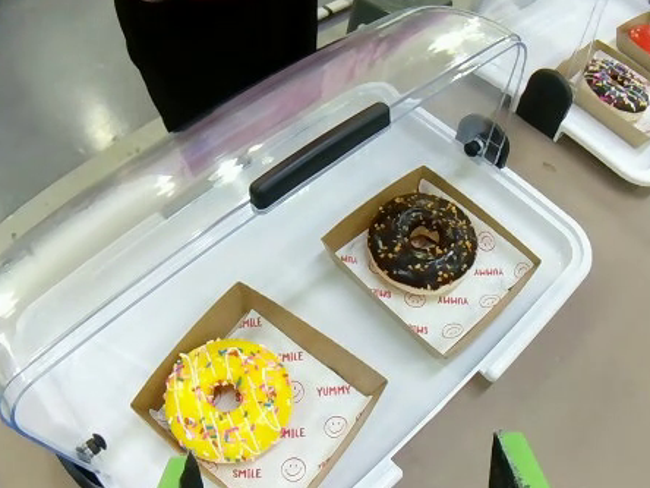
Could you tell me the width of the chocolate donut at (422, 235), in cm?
Approximately 9.2 centimetres

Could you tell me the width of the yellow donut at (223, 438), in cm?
Approximately 9.2 centimetres

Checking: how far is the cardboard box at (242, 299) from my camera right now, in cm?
Approximately 41.3 centimetres

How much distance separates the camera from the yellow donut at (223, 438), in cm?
Approximately 35.1 centimetres

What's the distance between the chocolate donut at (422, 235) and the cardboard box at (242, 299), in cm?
Approximately 15.9 centimetres

